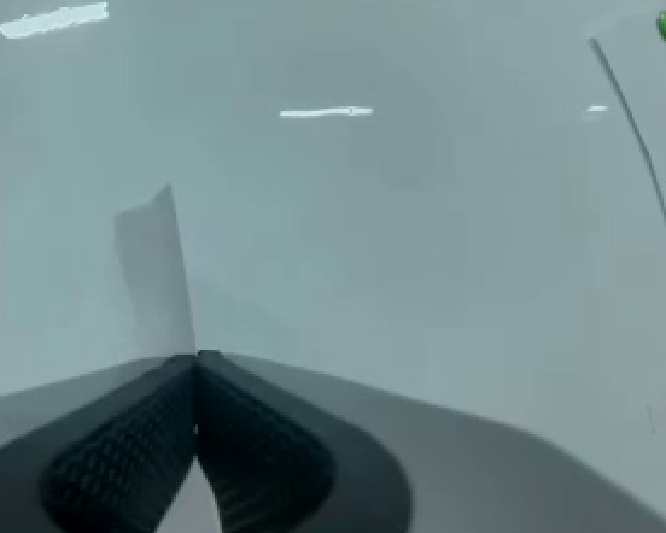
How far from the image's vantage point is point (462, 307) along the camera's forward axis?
24.6 centimetres

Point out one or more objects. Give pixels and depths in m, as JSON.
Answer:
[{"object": "sheet", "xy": [155, 261], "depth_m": 0.213}]

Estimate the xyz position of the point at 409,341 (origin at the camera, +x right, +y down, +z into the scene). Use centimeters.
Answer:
(4.7, 4.6, 24.2)

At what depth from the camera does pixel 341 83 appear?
223mm

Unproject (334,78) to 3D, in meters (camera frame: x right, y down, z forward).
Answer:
(0.007, -0.120, 0.222)

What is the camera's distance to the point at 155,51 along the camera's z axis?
0.201 metres

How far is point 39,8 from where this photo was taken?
17.9cm

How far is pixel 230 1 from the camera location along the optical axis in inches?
8.13

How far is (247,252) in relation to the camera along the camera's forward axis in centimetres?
22.2

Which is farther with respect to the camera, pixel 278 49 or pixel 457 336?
pixel 457 336

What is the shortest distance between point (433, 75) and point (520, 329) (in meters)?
0.173

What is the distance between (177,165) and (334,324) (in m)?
0.140

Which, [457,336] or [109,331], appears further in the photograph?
[457,336]

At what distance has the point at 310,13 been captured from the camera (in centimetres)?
21.6

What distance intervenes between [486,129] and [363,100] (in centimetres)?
8.5

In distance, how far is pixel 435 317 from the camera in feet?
0.798

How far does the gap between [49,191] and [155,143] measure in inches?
3.45
